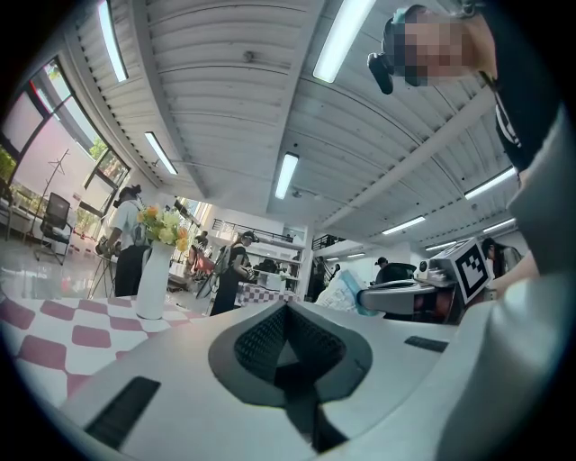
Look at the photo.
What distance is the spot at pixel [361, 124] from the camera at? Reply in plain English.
Roughly 1.42 metres.

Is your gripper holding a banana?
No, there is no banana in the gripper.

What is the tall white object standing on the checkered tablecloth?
A vase of flowers.

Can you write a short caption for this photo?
A fisheye view from a gripper shows a bright workspace with several people and a checkered tablecloth.

